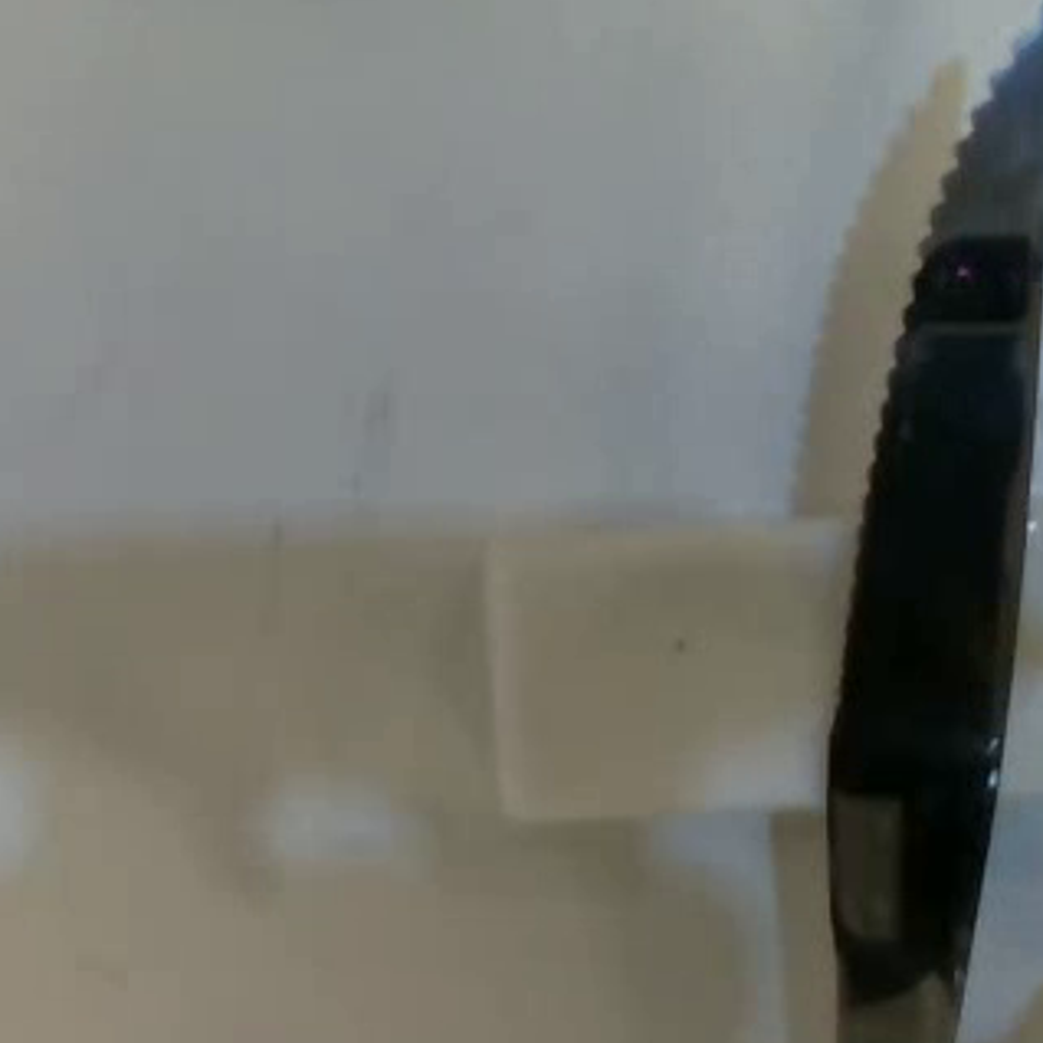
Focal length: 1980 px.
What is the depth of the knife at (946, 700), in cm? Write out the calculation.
Real span ≈ 1.7 cm
Opposite edges: (837, 687), (1007, 708)
Apparent span = √((1007 − 837)² + (708 − 687)²) = 171 px
Depth = focal length × real span ÷ apparent span = 1980 × 1.7 ÷ 171 = 19.7 cm
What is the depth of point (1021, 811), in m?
0.224
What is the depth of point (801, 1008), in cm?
23.1
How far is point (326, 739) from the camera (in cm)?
23.6
